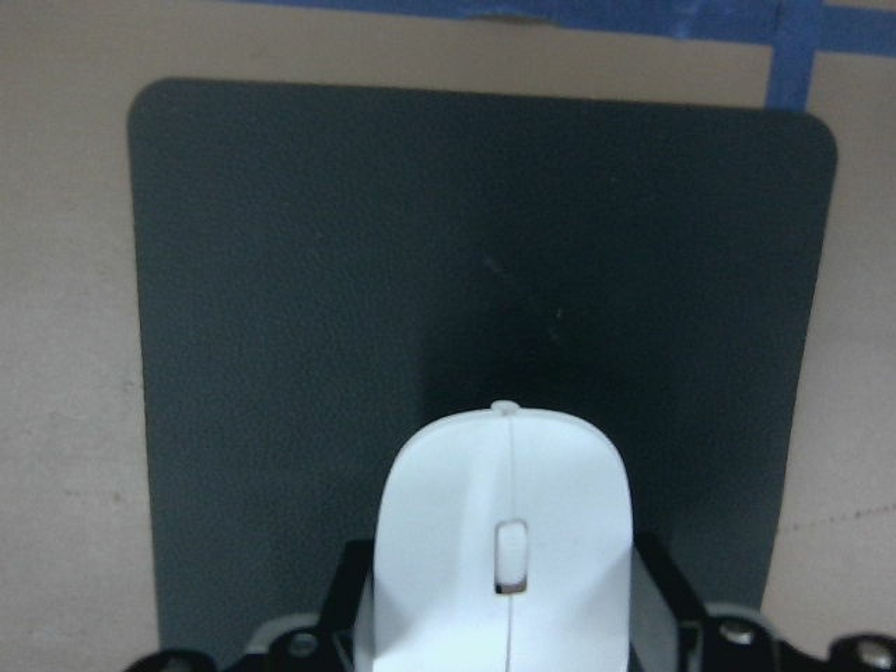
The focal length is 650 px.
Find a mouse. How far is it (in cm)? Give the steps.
Location: (501, 573)
Edge pixels: (375, 536), (630, 536)
Span in the image = 630 - 375 = 255 px
Real span ~ 5.4 cm
Depth = focal length * real span / span in the image = 650 * 5.4 / 255 = 13.8 cm
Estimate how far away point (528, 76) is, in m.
0.147
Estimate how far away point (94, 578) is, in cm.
17.0
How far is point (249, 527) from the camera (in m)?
0.168
